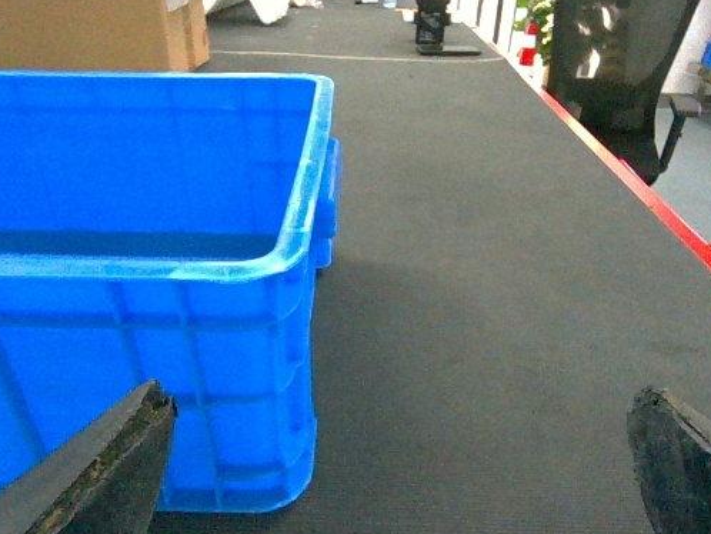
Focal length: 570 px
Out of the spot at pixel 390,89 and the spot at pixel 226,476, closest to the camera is the spot at pixel 226,476.
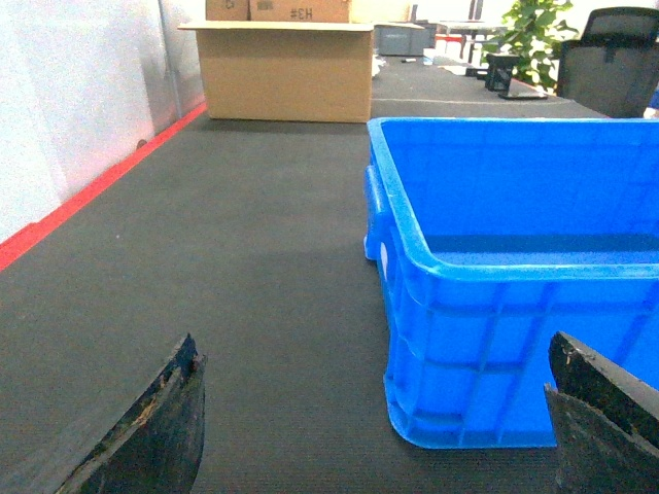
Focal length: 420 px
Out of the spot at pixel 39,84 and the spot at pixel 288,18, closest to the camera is the spot at pixel 39,84.
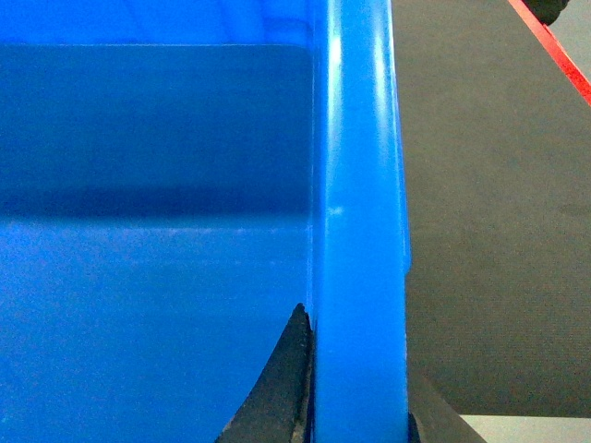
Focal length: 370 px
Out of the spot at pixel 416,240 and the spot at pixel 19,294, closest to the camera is the spot at pixel 19,294.
